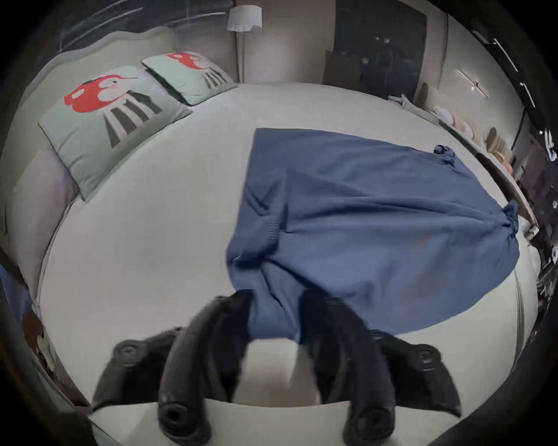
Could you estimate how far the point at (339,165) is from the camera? 20.5 cm.
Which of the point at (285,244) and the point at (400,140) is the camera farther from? The point at (400,140).
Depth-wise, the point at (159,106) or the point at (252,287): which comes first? The point at (252,287).
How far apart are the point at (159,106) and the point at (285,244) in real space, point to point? 49.9 cm.
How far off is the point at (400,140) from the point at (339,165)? 25.1 cm.
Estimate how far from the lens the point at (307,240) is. 15.4 cm.
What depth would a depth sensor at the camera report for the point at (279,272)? 14.5 cm.
